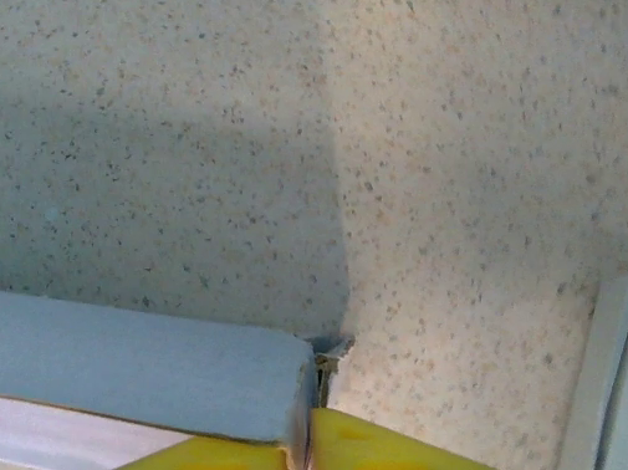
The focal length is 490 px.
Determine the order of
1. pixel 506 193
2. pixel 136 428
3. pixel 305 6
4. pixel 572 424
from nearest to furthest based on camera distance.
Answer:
pixel 136 428 → pixel 572 424 → pixel 506 193 → pixel 305 6

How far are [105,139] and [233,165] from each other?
0.073 meters

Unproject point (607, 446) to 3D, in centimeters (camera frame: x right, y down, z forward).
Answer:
(10.8, 7.8, 18.0)

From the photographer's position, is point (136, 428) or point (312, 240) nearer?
point (136, 428)

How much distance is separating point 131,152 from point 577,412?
242 mm

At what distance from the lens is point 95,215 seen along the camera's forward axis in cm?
24.9

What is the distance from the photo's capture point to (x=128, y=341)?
101mm

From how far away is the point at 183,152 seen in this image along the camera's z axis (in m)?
0.250

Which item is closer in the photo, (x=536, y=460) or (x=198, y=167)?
(x=536, y=460)

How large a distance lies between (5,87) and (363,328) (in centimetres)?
23.8

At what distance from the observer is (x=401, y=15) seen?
0.251 m

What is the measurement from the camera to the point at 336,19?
0.254 m

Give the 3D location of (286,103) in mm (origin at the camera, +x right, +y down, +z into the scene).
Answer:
(-14, -66, 249)

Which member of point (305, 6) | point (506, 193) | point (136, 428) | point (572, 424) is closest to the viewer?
point (136, 428)

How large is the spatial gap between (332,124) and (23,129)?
0.171 metres

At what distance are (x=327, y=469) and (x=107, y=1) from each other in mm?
286

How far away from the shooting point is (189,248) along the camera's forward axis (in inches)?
9.49

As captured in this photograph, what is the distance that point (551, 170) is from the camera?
23.1 cm

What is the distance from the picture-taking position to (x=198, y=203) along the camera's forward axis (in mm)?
245

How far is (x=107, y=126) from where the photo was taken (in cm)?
25.7

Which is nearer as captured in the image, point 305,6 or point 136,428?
point 136,428

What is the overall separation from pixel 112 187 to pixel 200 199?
1.93 inches

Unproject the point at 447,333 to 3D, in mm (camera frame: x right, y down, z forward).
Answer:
(60, 45, 223)
